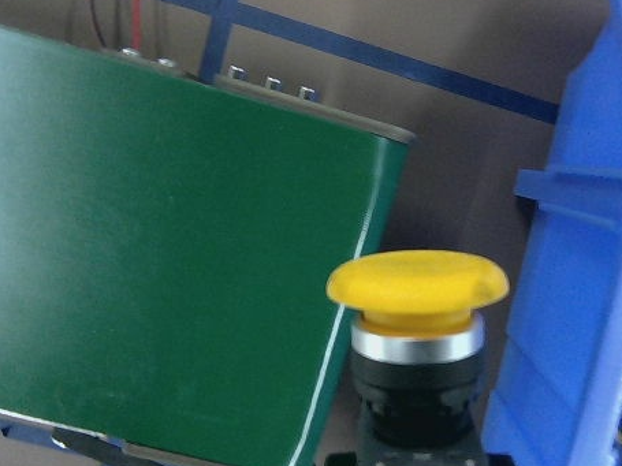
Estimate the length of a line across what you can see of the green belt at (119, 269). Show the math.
True size ≈ 14.9 cm
Edge pixels: (77, 427), (172, 72)
Size in the image = √((172 - 77)² + (427 - 72)²) = 367 px
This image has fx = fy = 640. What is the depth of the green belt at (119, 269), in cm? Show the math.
Depth = focal length × true size / size in the image = 640 × 14.9 / 367 = 26.0 cm
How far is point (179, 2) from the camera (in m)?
0.303
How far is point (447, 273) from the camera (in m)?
0.141
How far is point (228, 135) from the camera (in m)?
0.247
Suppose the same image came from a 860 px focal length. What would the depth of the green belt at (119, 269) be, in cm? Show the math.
Depth = focal length × true size / size in the image = 860 × 14.9 / 367 = 34.9 cm
